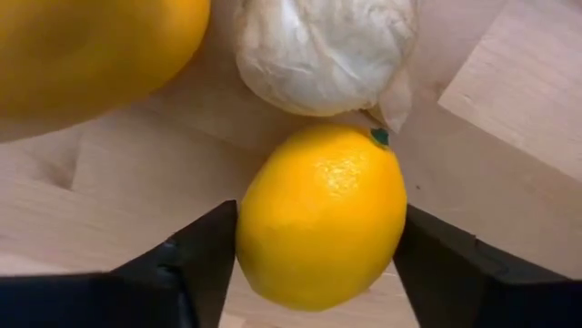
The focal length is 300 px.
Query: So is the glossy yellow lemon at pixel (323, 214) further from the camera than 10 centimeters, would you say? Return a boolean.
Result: False
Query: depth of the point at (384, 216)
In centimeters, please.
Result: Roughly 8.3 centimeters.
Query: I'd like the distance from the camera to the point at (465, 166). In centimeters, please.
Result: Roughly 12.3 centimeters.
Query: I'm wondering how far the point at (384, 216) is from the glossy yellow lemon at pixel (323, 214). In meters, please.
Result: Roughly 0.018 meters.
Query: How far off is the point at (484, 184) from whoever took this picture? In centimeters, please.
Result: Roughly 12.8 centimeters.
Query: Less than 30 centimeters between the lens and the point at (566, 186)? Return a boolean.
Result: True
